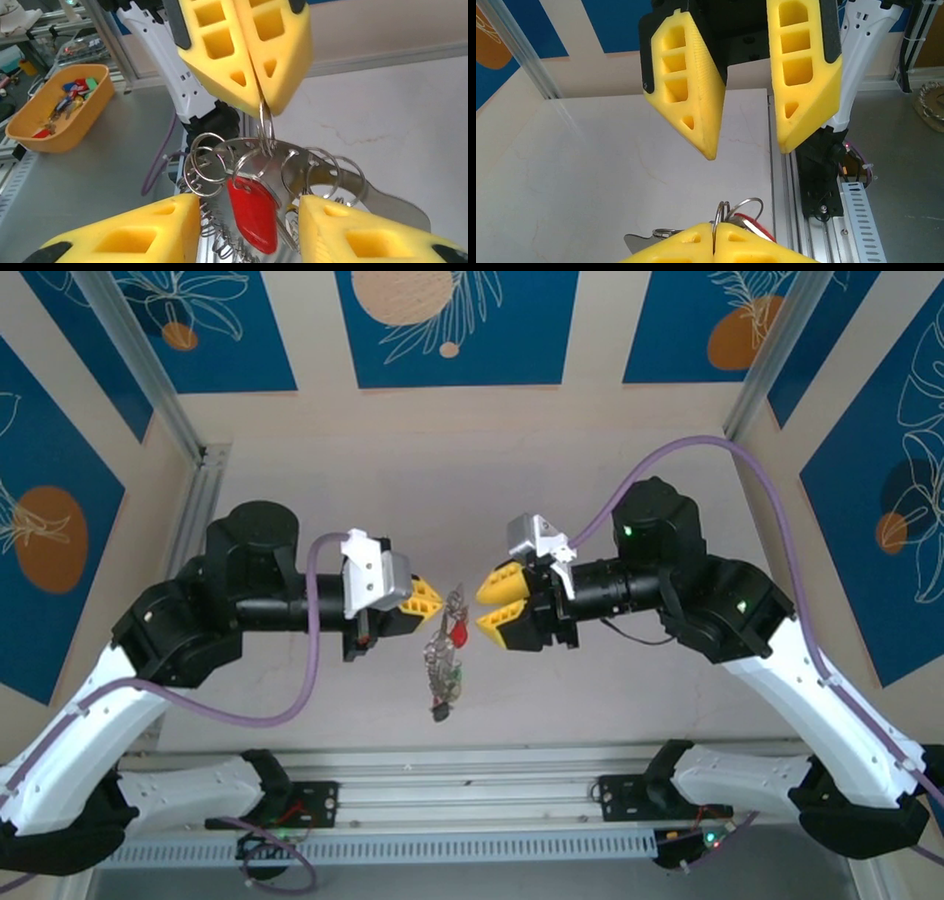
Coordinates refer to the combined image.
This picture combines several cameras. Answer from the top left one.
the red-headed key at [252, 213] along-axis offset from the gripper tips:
2 centimeters
